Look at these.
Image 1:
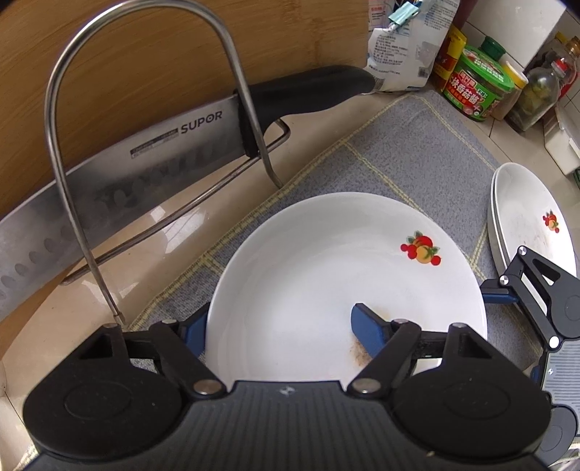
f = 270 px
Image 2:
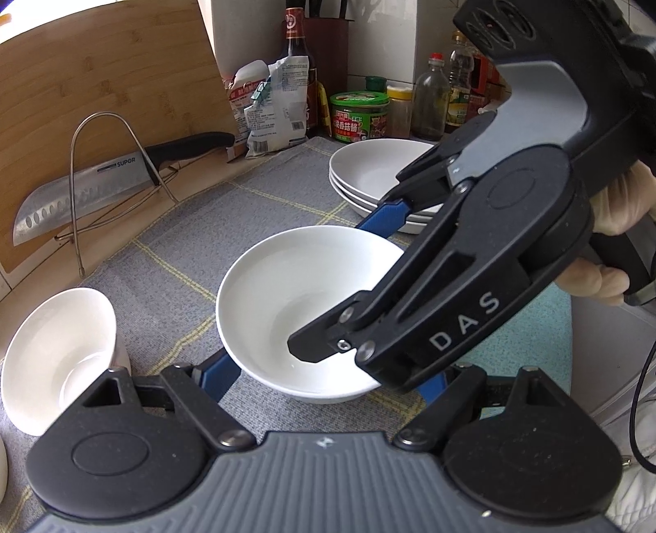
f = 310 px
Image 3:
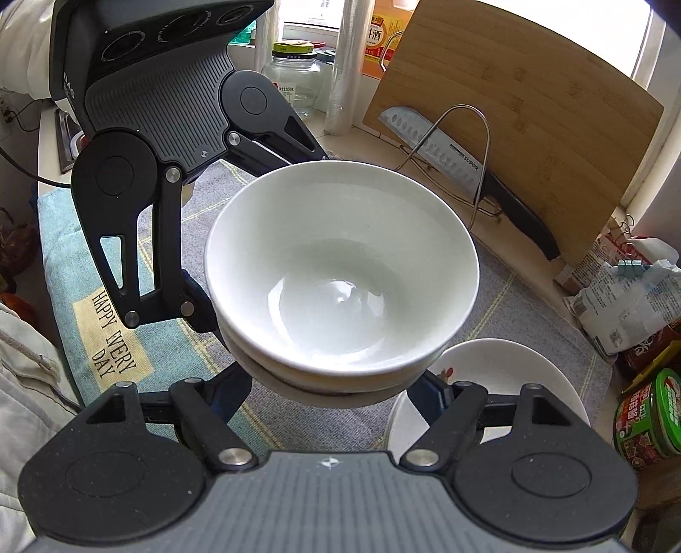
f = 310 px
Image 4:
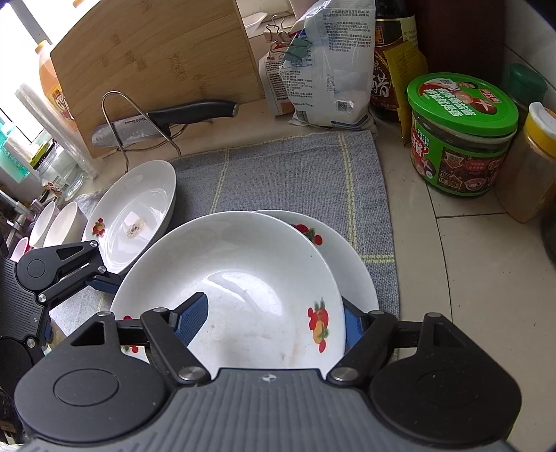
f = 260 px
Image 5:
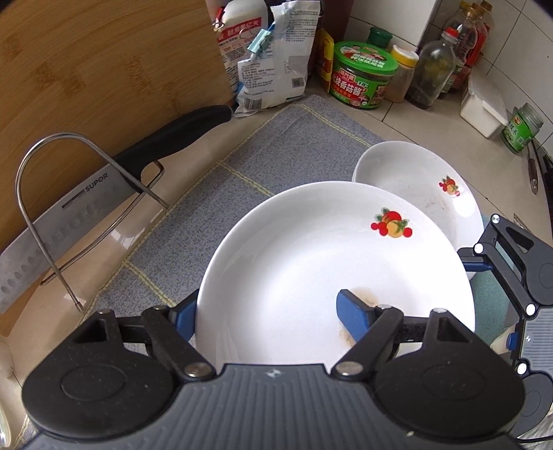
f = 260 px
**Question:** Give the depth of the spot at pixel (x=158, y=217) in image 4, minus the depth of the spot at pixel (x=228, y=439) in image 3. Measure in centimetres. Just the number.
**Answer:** 23.3

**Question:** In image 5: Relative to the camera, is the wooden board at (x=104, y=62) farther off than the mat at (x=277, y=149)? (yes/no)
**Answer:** no

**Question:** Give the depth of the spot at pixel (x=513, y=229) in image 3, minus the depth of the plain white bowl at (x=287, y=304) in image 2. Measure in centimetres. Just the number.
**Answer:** 21.8

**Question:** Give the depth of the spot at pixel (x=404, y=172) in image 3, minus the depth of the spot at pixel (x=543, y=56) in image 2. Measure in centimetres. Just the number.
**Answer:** 38.6

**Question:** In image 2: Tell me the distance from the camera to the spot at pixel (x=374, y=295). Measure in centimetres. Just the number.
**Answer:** 10.0

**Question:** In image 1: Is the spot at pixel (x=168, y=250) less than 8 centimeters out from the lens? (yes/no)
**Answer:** no

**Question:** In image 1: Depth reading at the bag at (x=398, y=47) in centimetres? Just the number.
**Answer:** 20.5

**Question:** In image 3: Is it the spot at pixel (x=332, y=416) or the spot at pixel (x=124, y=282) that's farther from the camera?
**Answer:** spot at pixel (x=332, y=416)

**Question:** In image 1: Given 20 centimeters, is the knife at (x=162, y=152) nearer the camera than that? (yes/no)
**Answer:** yes

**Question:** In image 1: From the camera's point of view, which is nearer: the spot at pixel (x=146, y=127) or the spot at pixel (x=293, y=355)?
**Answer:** spot at pixel (x=146, y=127)

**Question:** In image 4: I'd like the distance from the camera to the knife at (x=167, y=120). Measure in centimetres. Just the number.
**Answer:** 30.0

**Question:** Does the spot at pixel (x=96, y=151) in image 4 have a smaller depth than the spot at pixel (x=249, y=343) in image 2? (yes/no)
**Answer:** no

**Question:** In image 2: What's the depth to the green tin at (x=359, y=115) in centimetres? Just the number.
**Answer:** 44.3

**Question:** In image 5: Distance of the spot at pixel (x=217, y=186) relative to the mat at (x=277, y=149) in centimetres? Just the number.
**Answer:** 8.6

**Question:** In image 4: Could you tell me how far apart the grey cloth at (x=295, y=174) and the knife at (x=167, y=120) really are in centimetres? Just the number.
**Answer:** 19.0

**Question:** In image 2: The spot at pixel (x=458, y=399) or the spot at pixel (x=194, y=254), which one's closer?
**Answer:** spot at pixel (x=458, y=399)

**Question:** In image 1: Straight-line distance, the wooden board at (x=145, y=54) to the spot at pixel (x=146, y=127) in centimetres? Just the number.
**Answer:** 3.2

